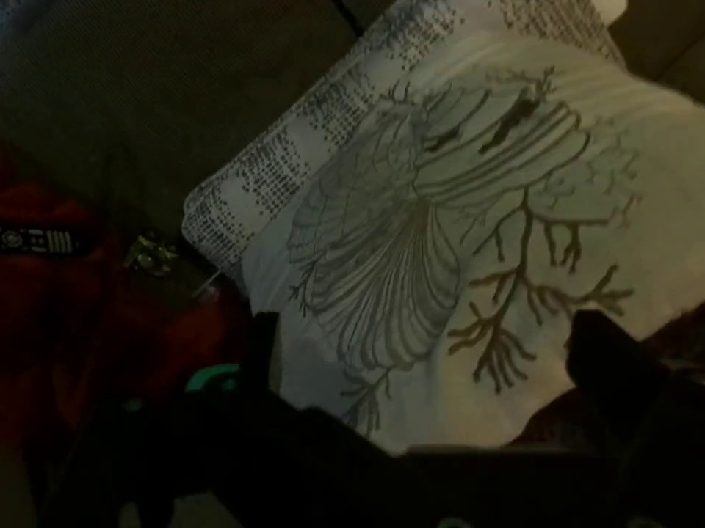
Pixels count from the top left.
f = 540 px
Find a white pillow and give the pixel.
[515, 183]
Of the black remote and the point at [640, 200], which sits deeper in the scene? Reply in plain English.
As for the black remote and the point at [640, 200], the farther away is the black remote.
